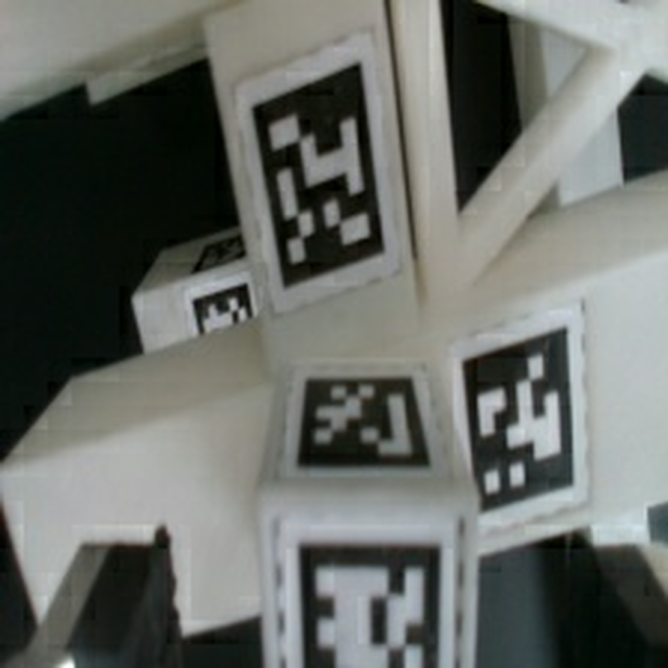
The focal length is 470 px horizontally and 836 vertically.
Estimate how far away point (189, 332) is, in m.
0.164
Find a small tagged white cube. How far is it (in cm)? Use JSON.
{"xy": [368, 535], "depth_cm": 6.4}
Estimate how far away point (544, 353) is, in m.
0.091
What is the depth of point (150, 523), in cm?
9.8
